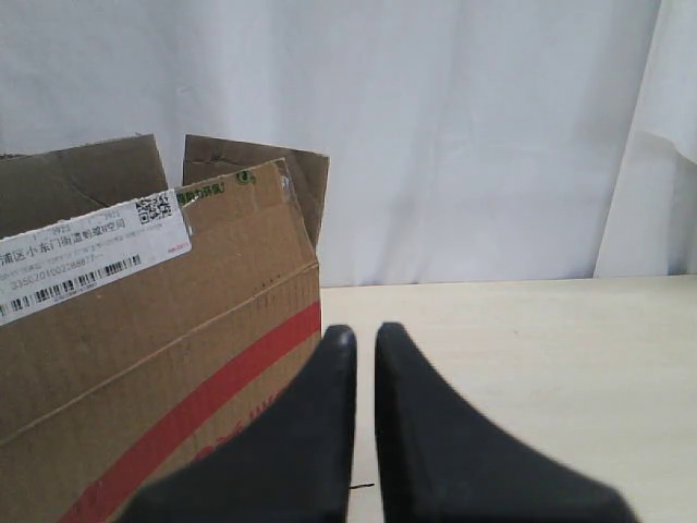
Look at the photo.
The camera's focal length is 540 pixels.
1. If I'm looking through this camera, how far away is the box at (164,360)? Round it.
10 inches
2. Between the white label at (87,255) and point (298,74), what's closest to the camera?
the white label at (87,255)
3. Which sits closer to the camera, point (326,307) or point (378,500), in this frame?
point (378,500)
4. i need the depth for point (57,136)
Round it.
25 inches
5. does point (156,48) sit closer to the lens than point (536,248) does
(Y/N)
Y
